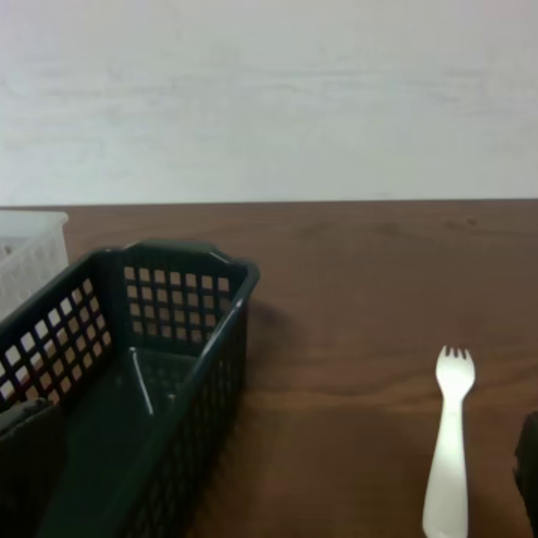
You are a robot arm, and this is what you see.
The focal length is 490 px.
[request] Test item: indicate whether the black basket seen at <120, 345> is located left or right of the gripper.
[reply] Left
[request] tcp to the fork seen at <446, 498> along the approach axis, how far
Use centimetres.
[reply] 11.5 cm
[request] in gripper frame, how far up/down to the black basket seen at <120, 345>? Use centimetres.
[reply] Down: 13.5 cm
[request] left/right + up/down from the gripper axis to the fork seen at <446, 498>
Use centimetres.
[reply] Right: 8.5 cm / down: 15.1 cm
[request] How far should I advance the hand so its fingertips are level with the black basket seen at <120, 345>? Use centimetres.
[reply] 23.6 cm
